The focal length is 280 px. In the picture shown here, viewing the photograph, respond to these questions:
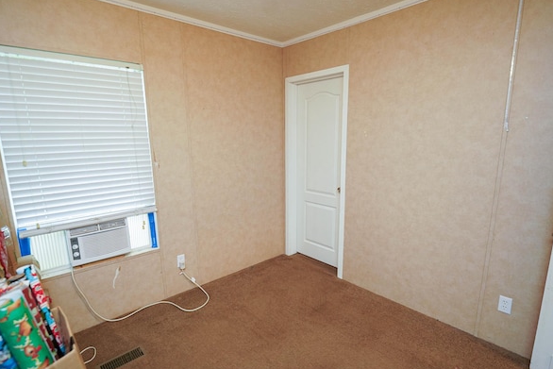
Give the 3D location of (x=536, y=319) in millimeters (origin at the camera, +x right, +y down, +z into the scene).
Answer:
(1682, 874, 1789)

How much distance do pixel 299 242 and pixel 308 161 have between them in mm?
1044

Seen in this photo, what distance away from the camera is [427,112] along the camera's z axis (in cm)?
218

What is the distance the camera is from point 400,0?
2185 mm

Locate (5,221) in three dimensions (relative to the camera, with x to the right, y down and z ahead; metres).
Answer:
(-1.77, 0.24, 1.88)

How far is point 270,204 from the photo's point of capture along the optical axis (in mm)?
3412

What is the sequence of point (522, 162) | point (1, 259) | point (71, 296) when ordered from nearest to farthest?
point (1, 259) → point (522, 162) → point (71, 296)

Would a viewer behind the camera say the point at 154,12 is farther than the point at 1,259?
Yes

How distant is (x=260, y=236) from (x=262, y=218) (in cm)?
22

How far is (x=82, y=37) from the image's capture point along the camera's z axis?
2.06 meters

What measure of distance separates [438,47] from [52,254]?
322cm

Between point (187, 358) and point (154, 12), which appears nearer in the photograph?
point (187, 358)

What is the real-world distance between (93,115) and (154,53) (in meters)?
0.70

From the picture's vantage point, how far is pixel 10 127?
1884 mm

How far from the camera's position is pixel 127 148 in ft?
7.67

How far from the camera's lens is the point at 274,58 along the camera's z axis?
3.20 meters

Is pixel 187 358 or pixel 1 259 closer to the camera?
pixel 1 259

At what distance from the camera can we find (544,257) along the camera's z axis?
5.69 feet

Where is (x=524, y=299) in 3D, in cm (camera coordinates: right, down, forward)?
(163, 76, 183)

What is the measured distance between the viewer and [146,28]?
2308 millimetres

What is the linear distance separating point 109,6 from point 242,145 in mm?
1547

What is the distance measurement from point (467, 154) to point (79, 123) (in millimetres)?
2813

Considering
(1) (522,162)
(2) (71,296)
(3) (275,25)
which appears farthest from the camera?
(3) (275,25)
